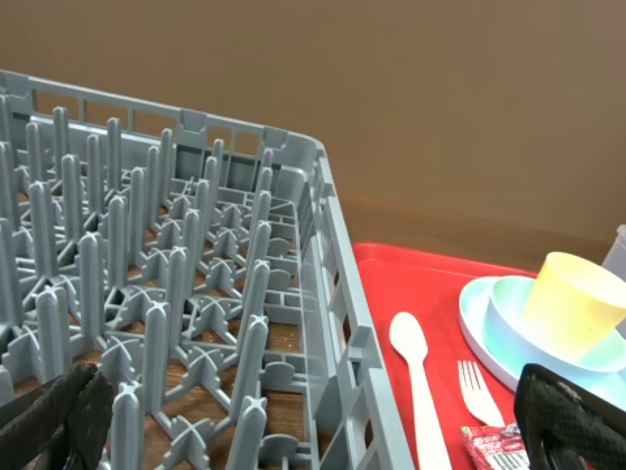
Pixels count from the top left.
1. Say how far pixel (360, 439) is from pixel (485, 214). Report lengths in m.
Estimated: 0.564 m.
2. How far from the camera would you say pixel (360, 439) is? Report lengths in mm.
I'd estimate 208 mm.
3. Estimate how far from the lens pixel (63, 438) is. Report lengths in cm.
Roughly 7.9 cm from the viewpoint.
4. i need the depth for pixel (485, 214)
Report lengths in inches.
It's roughly 27.2 in from the lens.
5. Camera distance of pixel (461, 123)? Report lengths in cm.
60.7 cm or so.
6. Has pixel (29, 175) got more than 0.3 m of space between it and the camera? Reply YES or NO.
YES
